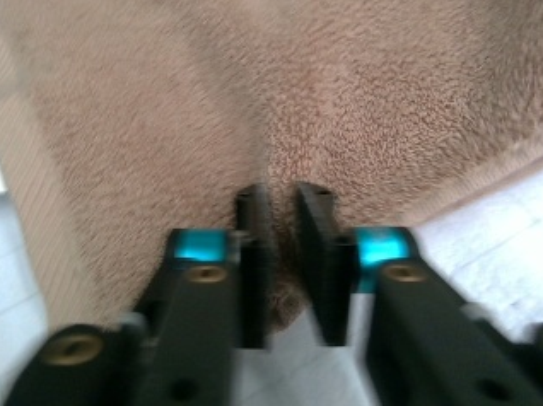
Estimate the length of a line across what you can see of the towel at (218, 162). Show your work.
True span ≈ 16.9 cm
Edges: (0, 162), (542, 162)
Apparent span = 542 − 0 = 542 px
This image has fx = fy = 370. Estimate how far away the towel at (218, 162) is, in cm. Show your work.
Distance from the camera = focal length × true span ÷ apparent span = 370 × 16.9 ÷ 542 = 11.5 cm
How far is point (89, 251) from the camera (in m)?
0.102
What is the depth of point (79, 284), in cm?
9.9
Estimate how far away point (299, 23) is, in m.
0.144
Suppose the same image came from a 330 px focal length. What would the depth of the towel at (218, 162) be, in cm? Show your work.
Distance from the camera = focal length × true span ÷ apparent span = 330 × 16.9 ÷ 542 = 10.3 cm
